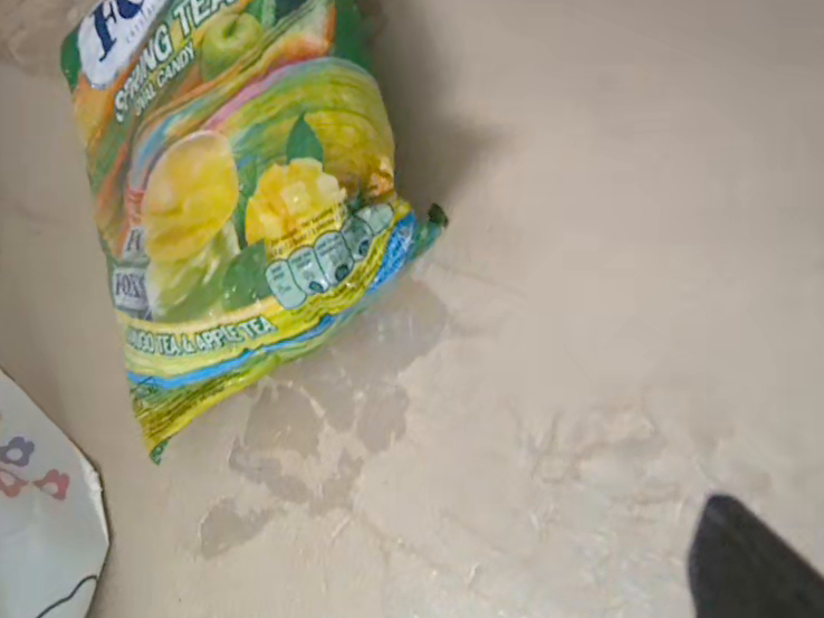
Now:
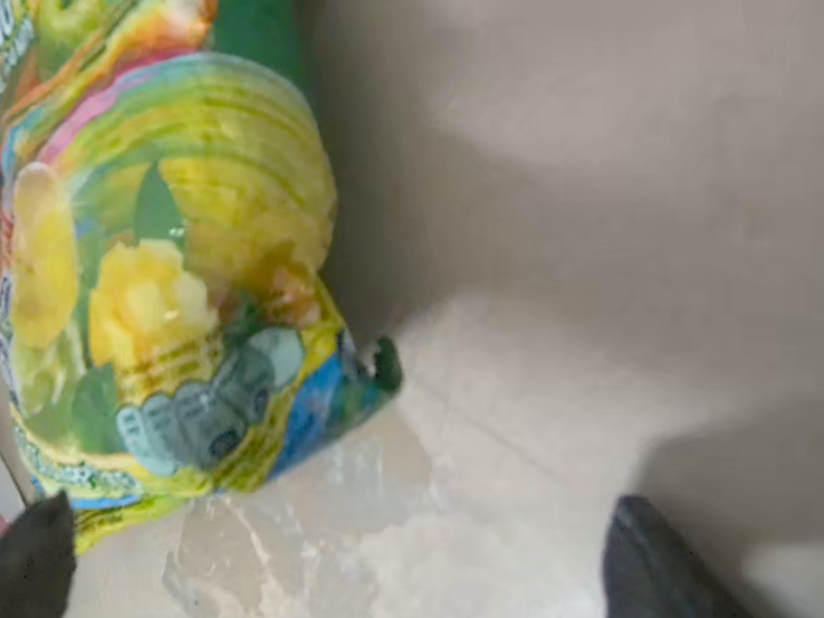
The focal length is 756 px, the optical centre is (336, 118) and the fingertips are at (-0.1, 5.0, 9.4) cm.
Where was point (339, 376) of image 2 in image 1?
[411, 225]
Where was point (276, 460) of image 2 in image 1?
[372, 281]
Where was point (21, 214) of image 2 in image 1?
[168, 175]
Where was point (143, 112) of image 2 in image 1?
[291, 90]
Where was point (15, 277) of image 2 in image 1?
[148, 225]
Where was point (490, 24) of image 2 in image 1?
[480, 53]
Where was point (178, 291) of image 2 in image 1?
[318, 183]
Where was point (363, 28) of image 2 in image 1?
[397, 59]
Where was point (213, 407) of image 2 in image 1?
[339, 246]
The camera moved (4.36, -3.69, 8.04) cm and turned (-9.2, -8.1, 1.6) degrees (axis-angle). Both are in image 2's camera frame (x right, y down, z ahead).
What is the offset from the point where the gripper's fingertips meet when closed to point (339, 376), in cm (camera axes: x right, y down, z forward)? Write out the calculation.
Match in image 1: (411, 225)
Lens distortion: small
Without the rotation = (411, 225) rotated by (9.2, 8.1, -1.6) degrees = (521, 100)
Disparity in y = 100 − 376 = -276 px
Pixels from centre = 100 − 118 = -18 px
Depth = (focal length × move down − pixels from centre × move ahead) / disparity = (756 × (-3.69) − (-18) × 8.04) / (-276) = (-2789.64 − (-144.72)) / (-276) = -2644.92 / (-276) = 9.6 cm
Right of the camera ≈ 0.0 cm
Down from the camera ≈ 3.1 cm
Offset = (right, down, depth) − fingertips = (0.0, 3.1, 9.6) − (-0.1, 5.0, 9.4) = (0.1, -1.9, 0.2) cm
If I closed now, would that point be between the fingertips? maybe
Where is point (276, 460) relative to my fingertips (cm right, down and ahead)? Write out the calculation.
Match in image 1: (372, 281)
Lens distortion: small
Without the rotation = (372, 281) rotated by (9.2, 8.1, -1.6) degrees = (482, 156)
Disparity in y = 156 − 460 = -304 px
Pixels from centre = 156 − 118 = 38 px
Depth = (focal length × move down − pixels from centre × move ahead) / disparity = (756 × (-3.69) − 38 × 8.04) / (-304) = (-2789.64 − 305.52) / (-304) = -3095.16 / (-304) = 10.2 cm
Right of the camera ≈ -0.8 cm
Down from the camera ≈ 4.3 cm
Offset = (right, down, depth) − fingertips = (-0.8, 4.3, 10.2) − (-0.1, 5.0, 9.4) = (-0.7, -0.7, 0.8) cm
If I closed now, would that point be between the fingertips? maybe
